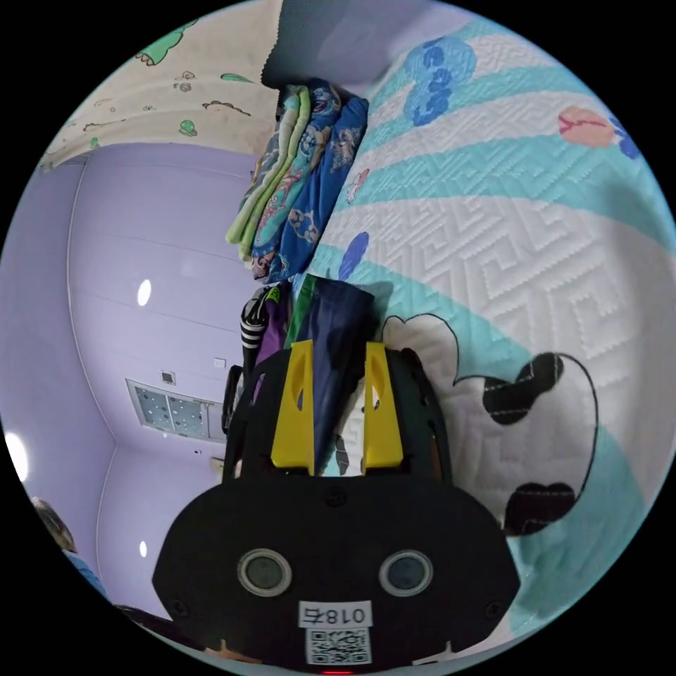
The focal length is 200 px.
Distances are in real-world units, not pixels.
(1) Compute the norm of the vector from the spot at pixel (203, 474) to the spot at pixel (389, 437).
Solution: Just about 134.4 inches.
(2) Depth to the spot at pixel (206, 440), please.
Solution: About 78.3 inches from the camera.
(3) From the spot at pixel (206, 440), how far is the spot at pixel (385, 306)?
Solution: About 108.1 inches.
